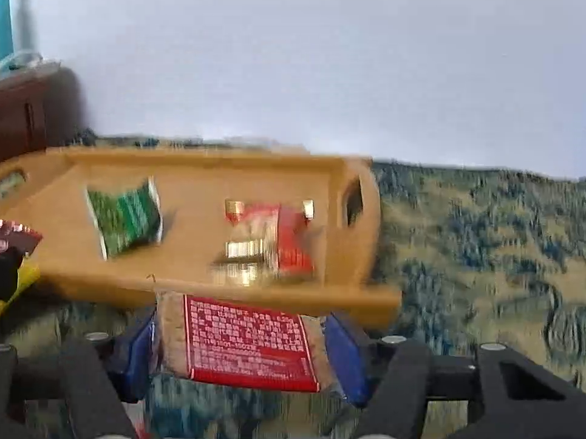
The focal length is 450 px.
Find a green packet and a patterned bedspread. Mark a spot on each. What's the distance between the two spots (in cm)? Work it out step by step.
Green packet: pixel (125, 219), depth ≈ 31.0 cm
Patterned bedspread: pixel (560, 271), depth ≈ 28.9 cm
Offset across the image ≈ 33.2 cm
Depth offset = 31.0 - 28.9 = 2.1 cm
Straight-line distance = sqrt(offset across the image^2 + depth offset^2) = sqrt(33.2^2 + 2.1^2) = 33.3 cm
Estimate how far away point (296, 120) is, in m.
0.639
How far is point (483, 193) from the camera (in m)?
0.435
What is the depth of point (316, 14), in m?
0.569
